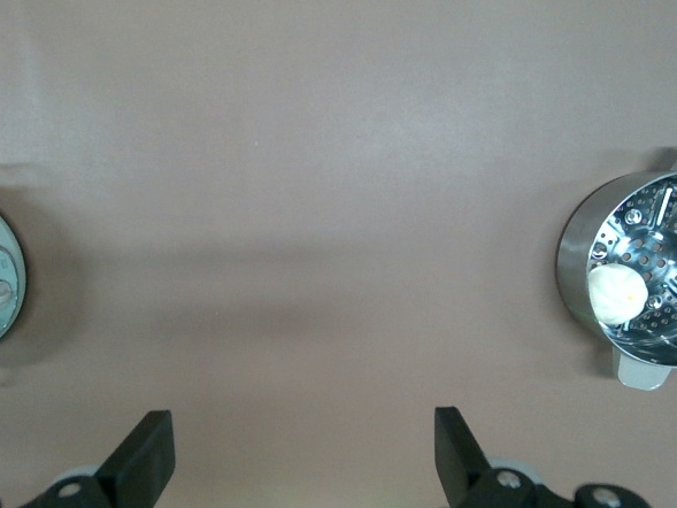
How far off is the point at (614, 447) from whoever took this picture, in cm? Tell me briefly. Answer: 64.0 centimetres from the camera.
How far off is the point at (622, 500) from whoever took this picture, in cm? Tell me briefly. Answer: 9.4 centimetres from the camera.
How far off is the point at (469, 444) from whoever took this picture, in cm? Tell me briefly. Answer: 12.1 centimetres from the camera.
